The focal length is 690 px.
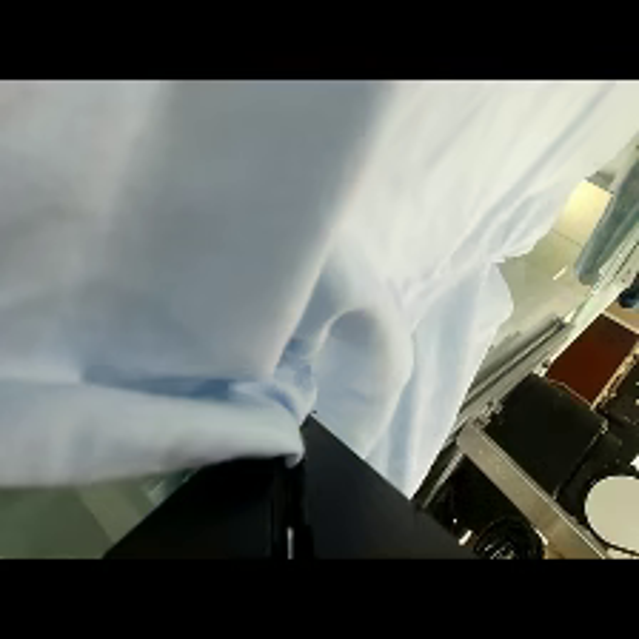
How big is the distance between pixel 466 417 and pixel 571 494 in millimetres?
115

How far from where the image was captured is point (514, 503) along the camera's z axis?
0.449 m

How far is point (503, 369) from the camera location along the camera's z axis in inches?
21.10

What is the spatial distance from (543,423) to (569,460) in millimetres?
34

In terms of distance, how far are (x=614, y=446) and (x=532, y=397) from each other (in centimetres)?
6.9

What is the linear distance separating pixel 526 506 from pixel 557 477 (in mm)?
76

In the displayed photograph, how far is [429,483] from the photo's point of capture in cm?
51.9

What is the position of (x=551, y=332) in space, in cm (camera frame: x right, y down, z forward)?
(23.7, 0.2, 63.9)

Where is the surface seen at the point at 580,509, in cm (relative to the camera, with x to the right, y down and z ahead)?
(20.7, 13.1, 50.2)

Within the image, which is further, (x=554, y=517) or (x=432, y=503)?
(x=432, y=503)

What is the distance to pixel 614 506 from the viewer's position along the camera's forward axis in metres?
0.500

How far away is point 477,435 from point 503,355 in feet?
0.267

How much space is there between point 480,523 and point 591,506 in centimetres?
8.1

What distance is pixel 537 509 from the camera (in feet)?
1.452

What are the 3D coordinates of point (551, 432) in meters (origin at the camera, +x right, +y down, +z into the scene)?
(0.196, 0.079, 0.528)

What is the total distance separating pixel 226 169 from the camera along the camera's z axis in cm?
12.2

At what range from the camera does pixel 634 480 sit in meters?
0.507

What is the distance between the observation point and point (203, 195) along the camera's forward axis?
120 millimetres

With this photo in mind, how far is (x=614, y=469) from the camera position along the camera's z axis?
0.515 metres
